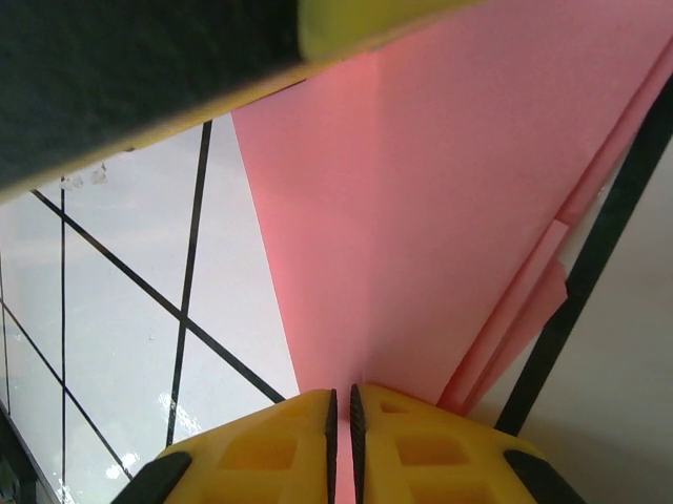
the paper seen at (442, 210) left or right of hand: Right.
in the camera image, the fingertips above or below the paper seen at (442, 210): Below.
